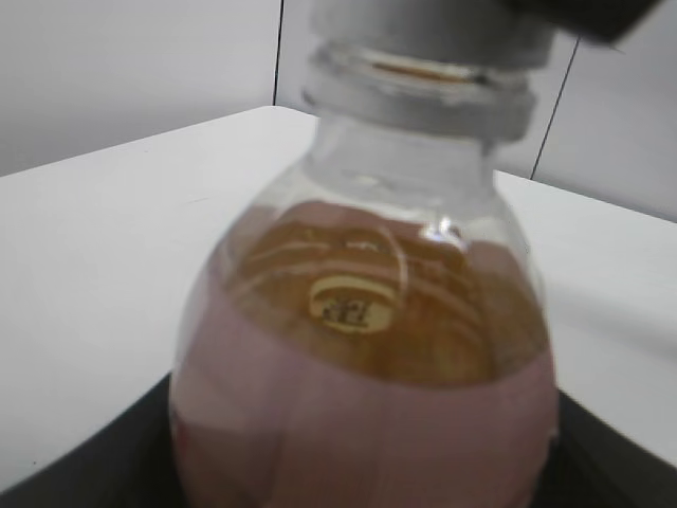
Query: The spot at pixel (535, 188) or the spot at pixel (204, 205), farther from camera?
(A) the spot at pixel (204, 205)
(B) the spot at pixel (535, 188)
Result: (B) the spot at pixel (535, 188)
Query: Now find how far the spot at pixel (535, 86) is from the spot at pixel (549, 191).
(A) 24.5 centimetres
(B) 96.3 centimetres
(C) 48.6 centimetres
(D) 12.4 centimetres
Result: (D) 12.4 centimetres
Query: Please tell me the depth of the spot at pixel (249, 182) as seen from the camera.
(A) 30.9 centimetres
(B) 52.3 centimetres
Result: (B) 52.3 centimetres
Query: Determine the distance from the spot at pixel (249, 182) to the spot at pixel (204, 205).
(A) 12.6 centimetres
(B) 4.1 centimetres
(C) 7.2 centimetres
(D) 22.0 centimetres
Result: (C) 7.2 centimetres
